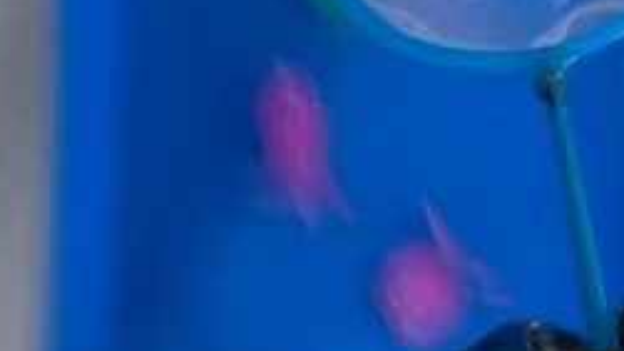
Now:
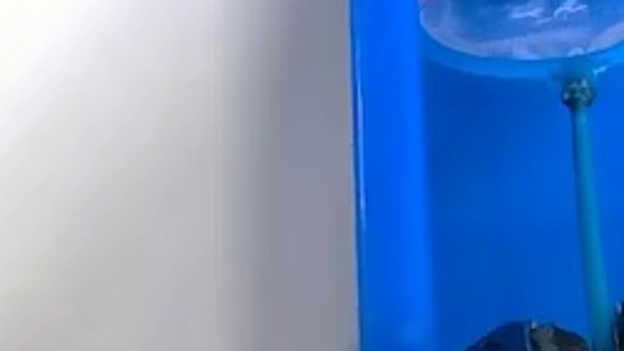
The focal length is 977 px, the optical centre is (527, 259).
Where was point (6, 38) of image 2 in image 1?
out of view
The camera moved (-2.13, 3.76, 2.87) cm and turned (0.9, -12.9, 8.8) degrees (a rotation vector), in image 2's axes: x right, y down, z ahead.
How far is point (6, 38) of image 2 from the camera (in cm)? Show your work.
Match in image 1: out of view, so can't triangulate
Estimated depth ~ 22.4 cm
